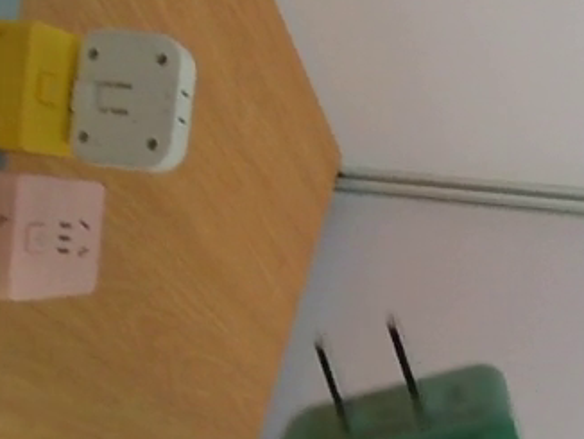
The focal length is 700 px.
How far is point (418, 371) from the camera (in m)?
0.86
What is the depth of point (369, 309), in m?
0.91
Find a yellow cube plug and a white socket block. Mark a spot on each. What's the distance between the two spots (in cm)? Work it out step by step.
Yellow cube plug: pixel (4, 74), depth ≈ 31.6 cm
White socket block: pixel (135, 79), depth ≈ 32.8 cm
Gap across the image ≈ 5.6 cm
Depth gap = 32.8 − 31.6 = 1.2 cm
Straight-line distance = √(gap across the image² + depth gap²) = √(5.6² + 1.2²) = 5.7 cm
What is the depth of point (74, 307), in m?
0.48
